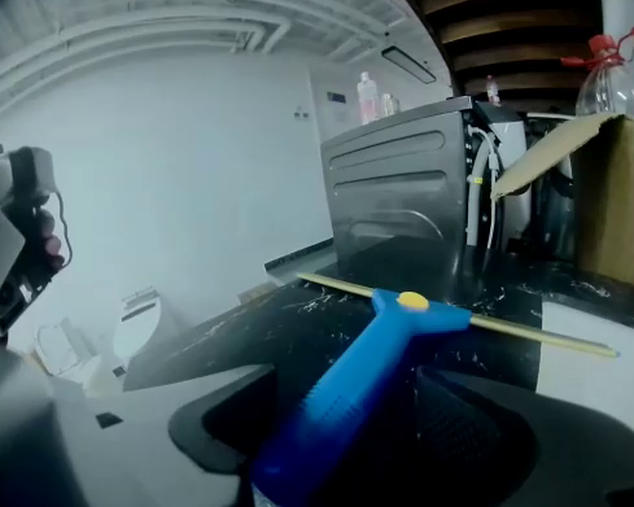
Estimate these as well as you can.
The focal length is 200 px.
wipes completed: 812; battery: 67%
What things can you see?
Blue squeegee, dark marbled surface, grey metal appliance, cardboard box, bottles, ceiling pipes
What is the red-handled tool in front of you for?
The handle is blue, not red; it looks like a squeegee
What's the z-distance of the spot at 288,302 from the camera in cm? Return JSON.
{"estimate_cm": 21.4}
How far is the tabletop located at 258,331 from where the picture was taken in cm? Return JSON.
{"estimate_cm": 15.1}
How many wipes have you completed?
812 wipes
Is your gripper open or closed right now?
Open, around the blue handle
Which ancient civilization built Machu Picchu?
Machu Picchu was built by the Inca in the 15th century.
Estimate depth: the spot at 418,153. Report lengths in cm. Return JSON.
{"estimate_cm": 42.3}
